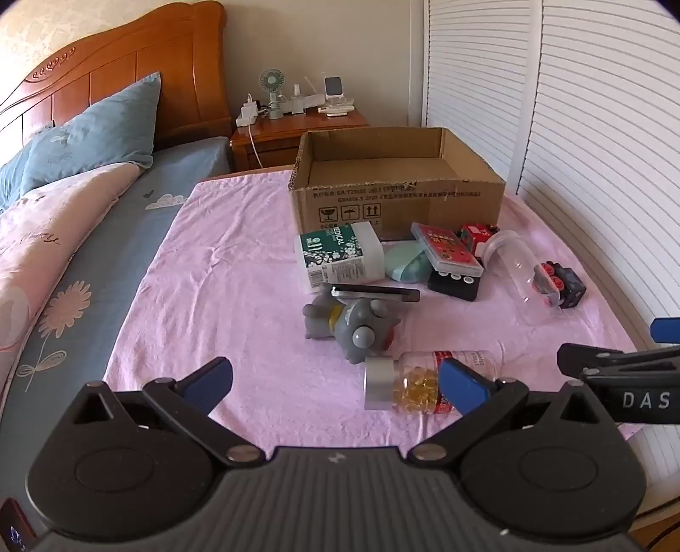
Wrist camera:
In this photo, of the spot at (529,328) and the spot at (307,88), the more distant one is the spot at (307,88).
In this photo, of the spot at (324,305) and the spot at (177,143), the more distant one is the spot at (177,143).
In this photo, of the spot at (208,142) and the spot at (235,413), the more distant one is the spot at (208,142).
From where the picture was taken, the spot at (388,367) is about 20.1 cm away.
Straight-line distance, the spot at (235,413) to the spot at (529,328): 27.3 cm.
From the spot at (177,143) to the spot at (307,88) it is 58.4 cm.
